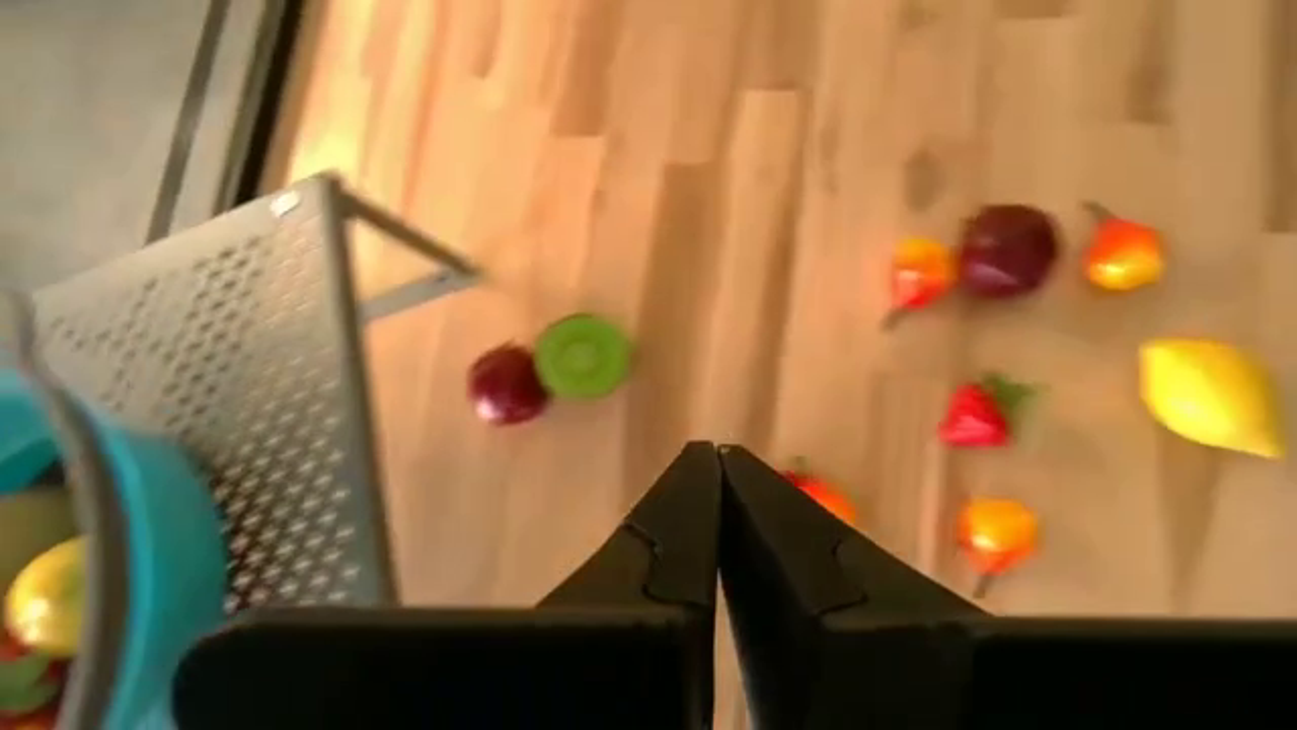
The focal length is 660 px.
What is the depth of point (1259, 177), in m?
0.319
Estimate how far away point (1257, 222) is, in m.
0.316
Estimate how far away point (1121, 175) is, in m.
0.336
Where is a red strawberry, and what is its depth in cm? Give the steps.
Pixel: (975, 426)
Endpoints: (974, 384), (974, 445)
Size in the image = 445 - 384 = 61 px
Actual size ~ 2.9 cm
Distance from the camera = focal length * actual size / size in the image = 660 * 2.9 / 61 = 31.4 cm
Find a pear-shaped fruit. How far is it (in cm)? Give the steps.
Pixel: (1204, 384)
Endpoints: (1203, 442), (1224, 342)
Size in the image = sqrt((1224 - 1203)**2 + (442 - 342)**2) = 102 px
Actual size ~ 4.4 cm
Distance from the camera = focal length * actual size / size in the image = 660 * 4.4 / 102 = 28.5 cm
